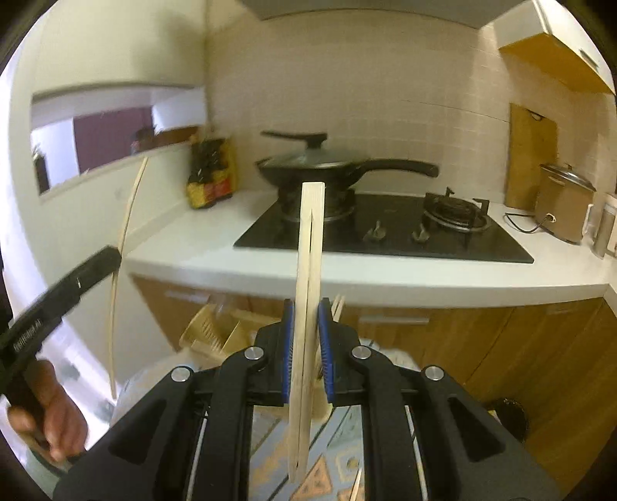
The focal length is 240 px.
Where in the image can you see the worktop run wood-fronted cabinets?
(501, 347)

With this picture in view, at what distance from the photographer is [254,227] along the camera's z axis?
0.605m

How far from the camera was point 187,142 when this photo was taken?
2.476ft

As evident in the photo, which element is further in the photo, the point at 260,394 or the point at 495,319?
the point at 495,319

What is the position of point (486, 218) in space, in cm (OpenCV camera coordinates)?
(55.1, -10.1, 57.3)

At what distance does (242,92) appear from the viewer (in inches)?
30.90

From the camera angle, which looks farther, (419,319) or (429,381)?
(419,319)

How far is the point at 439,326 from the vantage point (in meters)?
0.423

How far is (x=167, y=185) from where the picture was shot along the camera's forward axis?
2.259 ft

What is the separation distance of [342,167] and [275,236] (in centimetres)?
22.1

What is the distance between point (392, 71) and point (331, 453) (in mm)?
1057

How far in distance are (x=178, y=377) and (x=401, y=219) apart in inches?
24.68

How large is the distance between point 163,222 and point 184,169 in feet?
0.766

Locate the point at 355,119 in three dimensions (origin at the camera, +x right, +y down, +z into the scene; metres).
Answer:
(0.180, -0.490, 0.771)

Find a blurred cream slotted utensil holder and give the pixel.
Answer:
(216,335)

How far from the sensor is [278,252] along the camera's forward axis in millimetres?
492

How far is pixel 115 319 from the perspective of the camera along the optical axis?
1.597ft

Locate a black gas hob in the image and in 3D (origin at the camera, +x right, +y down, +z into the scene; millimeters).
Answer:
(386, 231), at (186, -45, 535)

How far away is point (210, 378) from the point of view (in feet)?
0.223
